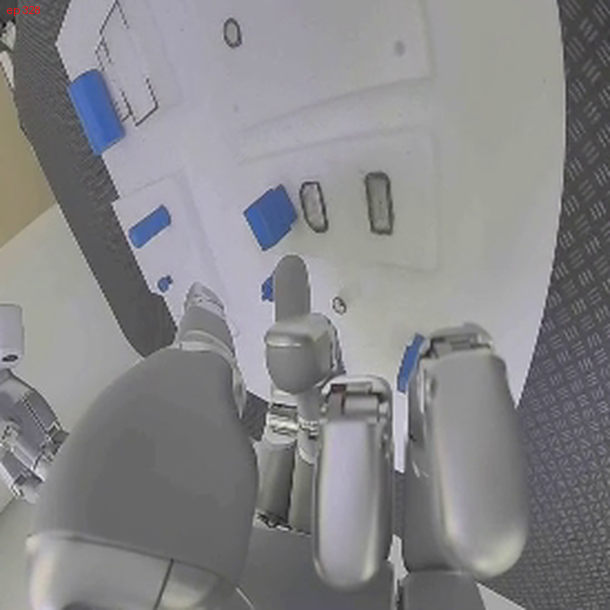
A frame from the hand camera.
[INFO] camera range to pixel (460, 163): 115 mm.
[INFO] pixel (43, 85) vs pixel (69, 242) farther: Pixel (69, 242).
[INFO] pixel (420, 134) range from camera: 116 mm.
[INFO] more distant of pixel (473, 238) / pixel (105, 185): Pixel (105, 185).
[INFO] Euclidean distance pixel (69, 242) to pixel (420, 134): 1645 mm.
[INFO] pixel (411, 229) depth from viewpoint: 137 mm.
